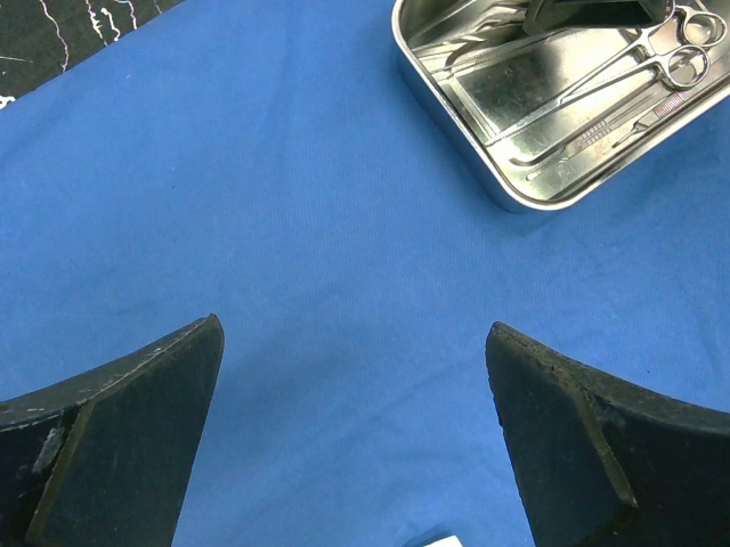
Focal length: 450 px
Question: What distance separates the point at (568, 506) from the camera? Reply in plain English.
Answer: Estimated at 9.1 cm.

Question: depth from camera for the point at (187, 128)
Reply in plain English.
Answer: Around 29.6 cm.

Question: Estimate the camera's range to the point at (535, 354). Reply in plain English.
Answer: That's 11.1 cm.

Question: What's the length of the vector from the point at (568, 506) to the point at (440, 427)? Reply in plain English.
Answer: My estimate is 19.1 cm.

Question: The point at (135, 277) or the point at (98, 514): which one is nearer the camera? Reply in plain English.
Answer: The closer one is the point at (98, 514).

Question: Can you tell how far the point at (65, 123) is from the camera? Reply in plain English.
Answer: Its depth is about 29.8 cm.

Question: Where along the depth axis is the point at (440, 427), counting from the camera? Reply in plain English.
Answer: That's 27.6 cm.

